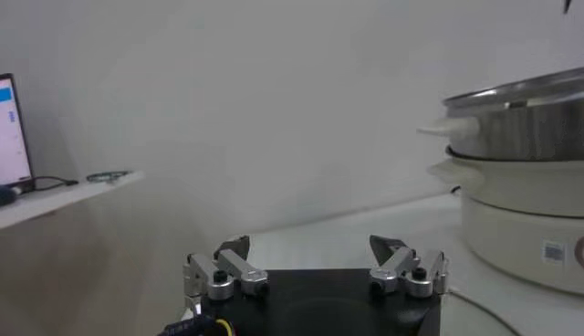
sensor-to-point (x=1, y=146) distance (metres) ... 0.636
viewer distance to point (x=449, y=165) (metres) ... 0.398
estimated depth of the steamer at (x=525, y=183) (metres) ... 0.312
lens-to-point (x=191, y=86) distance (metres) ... 0.689
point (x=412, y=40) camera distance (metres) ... 0.640
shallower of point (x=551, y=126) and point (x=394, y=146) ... point (x=551, y=126)
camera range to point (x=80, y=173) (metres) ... 0.747
